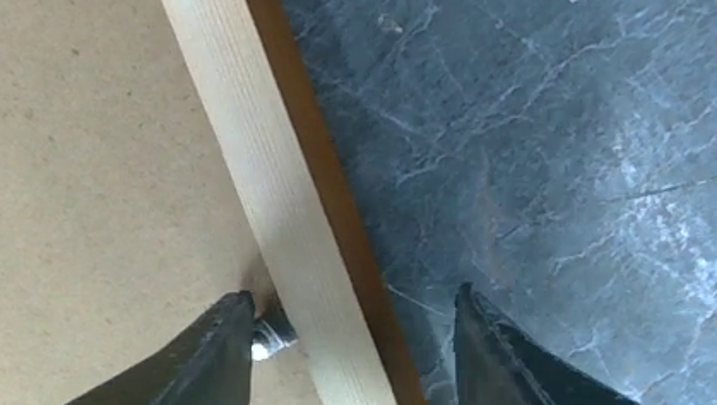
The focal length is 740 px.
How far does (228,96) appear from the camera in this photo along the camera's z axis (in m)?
0.148

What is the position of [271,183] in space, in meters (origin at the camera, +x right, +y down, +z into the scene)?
(-0.018, -0.004, 0.152)

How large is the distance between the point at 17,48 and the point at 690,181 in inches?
5.46

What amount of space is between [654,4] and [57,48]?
118 millimetres

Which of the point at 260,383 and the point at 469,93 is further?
the point at 260,383

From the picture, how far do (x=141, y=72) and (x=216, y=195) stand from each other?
30mm

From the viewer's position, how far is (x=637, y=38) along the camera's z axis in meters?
0.135

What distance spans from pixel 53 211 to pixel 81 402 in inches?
3.46

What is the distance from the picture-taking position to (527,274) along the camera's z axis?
151mm

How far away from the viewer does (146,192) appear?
0.162 m

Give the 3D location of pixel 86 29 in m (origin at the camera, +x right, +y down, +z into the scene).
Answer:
(-0.056, -0.035, 0.153)

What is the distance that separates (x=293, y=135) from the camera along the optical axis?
14.7cm

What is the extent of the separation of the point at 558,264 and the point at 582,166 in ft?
0.068

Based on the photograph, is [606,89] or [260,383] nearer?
[606,89]

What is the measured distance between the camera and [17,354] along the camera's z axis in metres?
0.180

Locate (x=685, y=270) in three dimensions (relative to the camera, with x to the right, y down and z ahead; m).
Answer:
(0.065, 0.014, 0.145)

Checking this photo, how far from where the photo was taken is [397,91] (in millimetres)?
146

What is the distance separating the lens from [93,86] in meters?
0.156

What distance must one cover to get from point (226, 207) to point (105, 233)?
0.030 m

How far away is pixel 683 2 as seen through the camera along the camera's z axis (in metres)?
0.132
